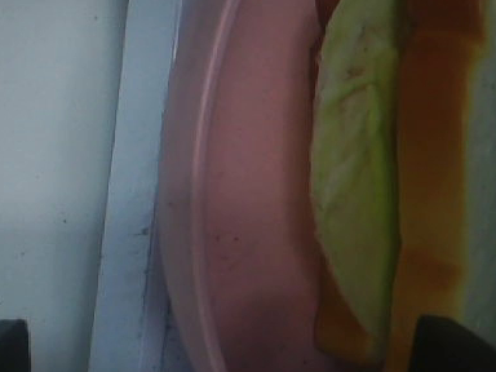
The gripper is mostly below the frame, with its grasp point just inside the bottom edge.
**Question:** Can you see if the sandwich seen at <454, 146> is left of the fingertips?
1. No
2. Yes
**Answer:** 1

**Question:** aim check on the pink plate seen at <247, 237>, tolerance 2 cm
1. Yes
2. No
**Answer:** 1

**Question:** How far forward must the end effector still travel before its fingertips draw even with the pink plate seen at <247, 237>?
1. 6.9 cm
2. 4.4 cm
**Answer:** 1

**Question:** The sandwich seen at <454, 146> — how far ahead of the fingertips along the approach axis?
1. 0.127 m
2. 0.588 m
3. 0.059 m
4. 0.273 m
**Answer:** 3

